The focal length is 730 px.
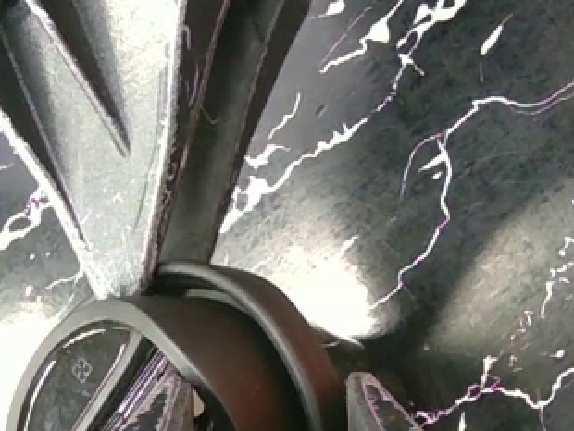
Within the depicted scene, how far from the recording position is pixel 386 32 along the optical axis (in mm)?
258

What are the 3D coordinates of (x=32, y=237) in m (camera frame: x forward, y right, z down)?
(0.322, -0.113, 0.010)

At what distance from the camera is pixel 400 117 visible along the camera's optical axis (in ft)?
0.82

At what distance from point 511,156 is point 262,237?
0.09 meters

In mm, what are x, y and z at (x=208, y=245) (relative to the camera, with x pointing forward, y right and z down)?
(177, -19, 7)

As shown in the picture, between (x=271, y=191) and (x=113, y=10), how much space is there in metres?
0.12

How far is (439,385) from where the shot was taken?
22.5cm

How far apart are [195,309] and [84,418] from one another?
0.04 metres

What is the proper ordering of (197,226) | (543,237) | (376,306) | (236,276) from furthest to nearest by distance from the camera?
1. (376,306)
2. (543,237)
3. (197,226)
4. (236,276)

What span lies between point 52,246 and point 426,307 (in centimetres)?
17.0

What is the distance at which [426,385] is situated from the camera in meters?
0.23

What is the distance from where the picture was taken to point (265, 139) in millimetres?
274

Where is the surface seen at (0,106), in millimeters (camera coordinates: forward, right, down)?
(161, -62, -24)

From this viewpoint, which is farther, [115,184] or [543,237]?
[543,237]

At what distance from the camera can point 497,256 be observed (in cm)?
22.5

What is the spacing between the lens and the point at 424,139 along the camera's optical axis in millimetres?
244

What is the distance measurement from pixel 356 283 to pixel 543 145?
74 mm

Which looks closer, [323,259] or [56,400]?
[56,400]

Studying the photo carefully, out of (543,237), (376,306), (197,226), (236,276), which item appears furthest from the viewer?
(376,306)

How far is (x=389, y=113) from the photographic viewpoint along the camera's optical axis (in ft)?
0.82

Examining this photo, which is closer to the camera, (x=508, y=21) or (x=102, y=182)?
(x=102, y=182)

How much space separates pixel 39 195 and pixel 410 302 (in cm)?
17.9

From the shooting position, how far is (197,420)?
0.14 meters
